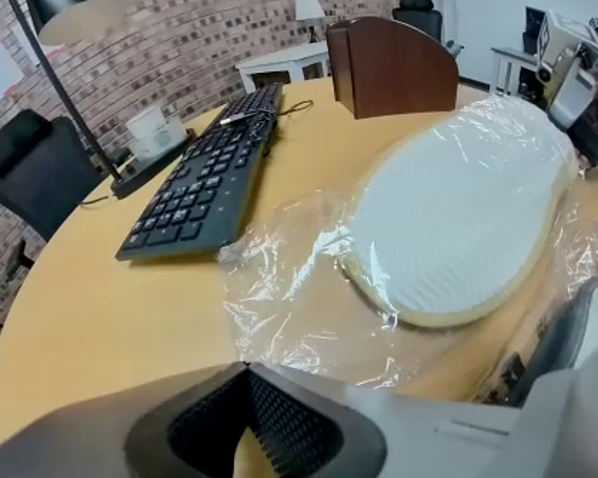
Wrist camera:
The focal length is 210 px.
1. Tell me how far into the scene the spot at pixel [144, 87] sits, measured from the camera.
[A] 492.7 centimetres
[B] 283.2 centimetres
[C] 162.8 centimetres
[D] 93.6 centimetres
D
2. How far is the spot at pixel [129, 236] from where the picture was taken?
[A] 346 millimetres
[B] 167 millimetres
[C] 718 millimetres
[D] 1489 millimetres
B
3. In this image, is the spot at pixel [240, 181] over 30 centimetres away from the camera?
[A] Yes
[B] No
B
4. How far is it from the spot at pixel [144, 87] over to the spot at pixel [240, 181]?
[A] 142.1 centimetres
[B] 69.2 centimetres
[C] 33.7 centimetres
A
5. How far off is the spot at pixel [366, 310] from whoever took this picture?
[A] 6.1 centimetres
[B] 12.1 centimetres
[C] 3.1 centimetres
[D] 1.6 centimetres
B
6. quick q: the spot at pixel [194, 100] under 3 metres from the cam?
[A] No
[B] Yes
B
